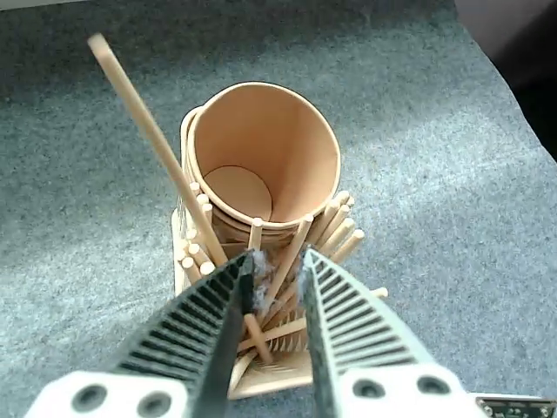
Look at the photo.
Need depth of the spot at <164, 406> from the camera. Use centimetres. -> About 7.3 cm.
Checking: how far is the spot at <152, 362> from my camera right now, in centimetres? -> About 8.6 cm.
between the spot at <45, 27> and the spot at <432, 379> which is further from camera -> The spot at <45, 27>.
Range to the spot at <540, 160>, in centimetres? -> About 42.2 cm.
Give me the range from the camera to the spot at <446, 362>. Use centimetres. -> About 33.1 cm.
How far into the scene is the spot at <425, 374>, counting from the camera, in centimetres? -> About 7.8 cm.
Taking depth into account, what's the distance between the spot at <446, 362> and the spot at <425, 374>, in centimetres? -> About 29.3 cm.
